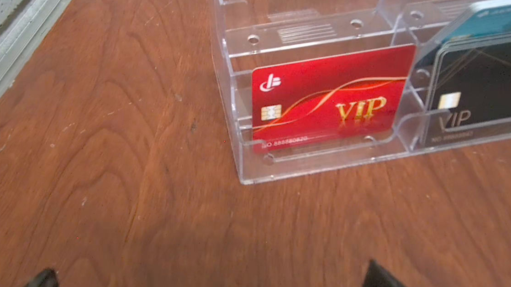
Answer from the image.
1. Range to the black VIP card at (x=501, y=76)? Report lengths in cm. Number only.
15.9
2. Range to the red VIP card at (x=334, y=97)? Report lengths in cm. Number only.
16.3
3. What's the real length of the red VIP card at (x=334, y=97), longest dimension? Report lengths in cm. Number only.
8.1
